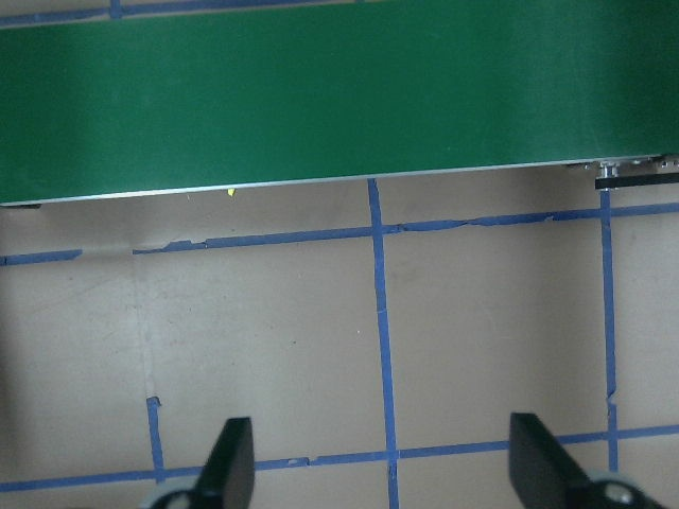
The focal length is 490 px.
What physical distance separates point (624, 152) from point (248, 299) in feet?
1.250

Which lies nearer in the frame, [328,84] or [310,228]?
[328,84]

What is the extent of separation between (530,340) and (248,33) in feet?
1.343

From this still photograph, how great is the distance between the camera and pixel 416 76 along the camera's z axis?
42.7 cm

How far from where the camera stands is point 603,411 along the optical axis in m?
0.527

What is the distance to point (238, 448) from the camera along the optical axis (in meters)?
0.128

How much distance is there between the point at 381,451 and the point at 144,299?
29.6 centimetres

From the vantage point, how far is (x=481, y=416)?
20.64 inches

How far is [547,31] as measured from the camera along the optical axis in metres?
0.427

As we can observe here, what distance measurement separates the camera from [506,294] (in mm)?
516

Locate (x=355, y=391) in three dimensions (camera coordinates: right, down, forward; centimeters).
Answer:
(1.3, 14.6, 51.9)

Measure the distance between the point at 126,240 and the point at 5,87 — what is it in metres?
0.168

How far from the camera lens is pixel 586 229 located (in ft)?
1.686

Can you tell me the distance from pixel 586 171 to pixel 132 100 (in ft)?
1.462

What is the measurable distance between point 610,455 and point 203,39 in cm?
58.5

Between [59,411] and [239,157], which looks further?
[59,411]

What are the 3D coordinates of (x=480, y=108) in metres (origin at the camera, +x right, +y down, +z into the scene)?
(0.119, -0.127, 0.430)

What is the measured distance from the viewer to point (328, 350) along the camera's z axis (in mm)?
515

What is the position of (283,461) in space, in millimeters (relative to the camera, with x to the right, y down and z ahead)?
(-64, 222, 522)

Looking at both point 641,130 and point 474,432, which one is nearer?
point 641,130

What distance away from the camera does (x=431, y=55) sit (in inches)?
16.77
